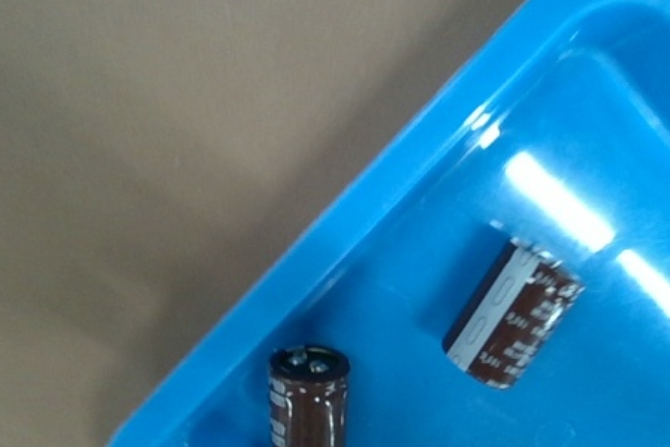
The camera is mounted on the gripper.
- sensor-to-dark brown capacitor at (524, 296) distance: 0.189 m
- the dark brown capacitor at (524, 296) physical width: 0.028 m
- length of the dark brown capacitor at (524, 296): 0.047 m
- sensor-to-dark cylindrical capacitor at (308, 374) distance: 0.203 m
